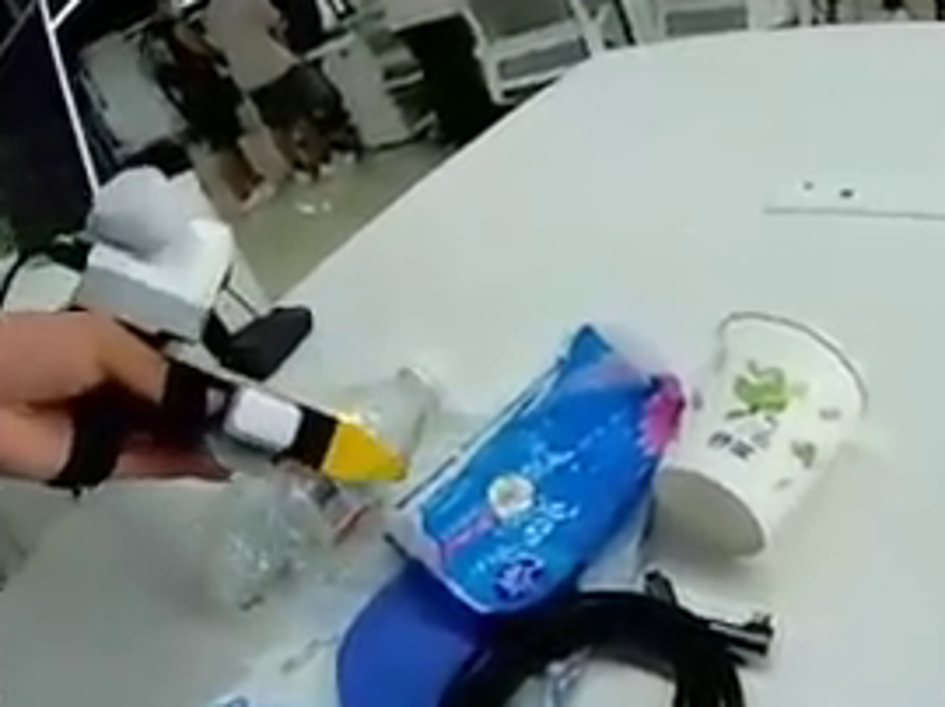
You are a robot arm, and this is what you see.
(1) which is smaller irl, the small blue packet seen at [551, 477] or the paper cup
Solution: The paper cup.
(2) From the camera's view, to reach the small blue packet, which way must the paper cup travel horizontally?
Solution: Left.
